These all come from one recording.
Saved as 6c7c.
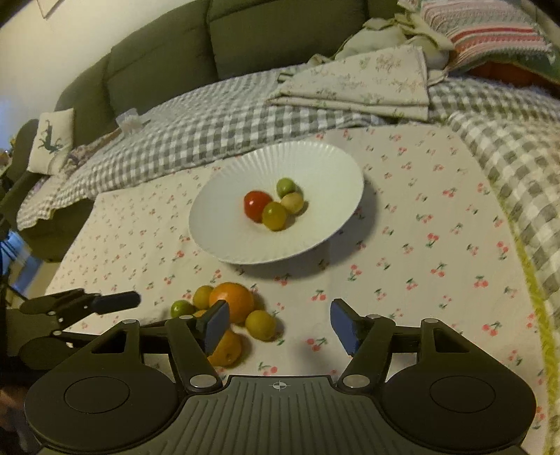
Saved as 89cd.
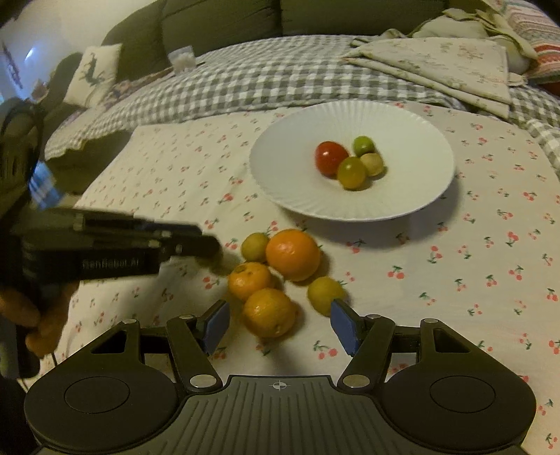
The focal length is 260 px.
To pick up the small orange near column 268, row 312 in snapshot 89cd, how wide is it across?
3.7cm
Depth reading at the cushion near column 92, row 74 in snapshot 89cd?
88.5cm
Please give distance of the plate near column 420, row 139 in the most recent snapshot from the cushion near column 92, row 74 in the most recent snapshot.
152.0cm
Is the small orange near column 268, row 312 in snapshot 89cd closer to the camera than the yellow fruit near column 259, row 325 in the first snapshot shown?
yes
